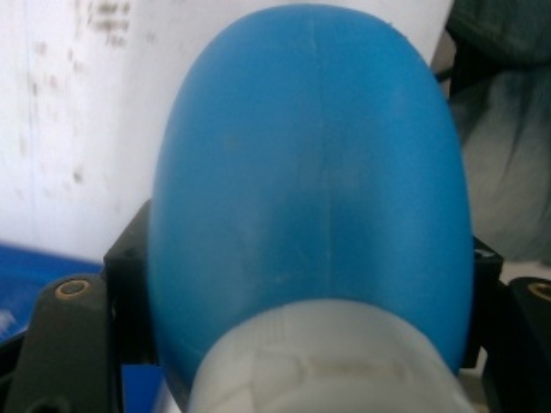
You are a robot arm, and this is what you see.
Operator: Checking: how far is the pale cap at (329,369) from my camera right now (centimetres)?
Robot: Close to 5.0 centimetres.
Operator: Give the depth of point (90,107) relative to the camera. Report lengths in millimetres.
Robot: About 283 millimetres from the camera.
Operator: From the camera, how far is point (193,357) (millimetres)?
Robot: The depth is 68 millimetres.
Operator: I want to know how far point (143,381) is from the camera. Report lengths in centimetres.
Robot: I'd estimate 23.3 centimetres.
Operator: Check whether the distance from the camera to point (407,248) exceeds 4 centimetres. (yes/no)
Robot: Yes
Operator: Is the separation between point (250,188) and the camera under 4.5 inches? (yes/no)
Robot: Yes
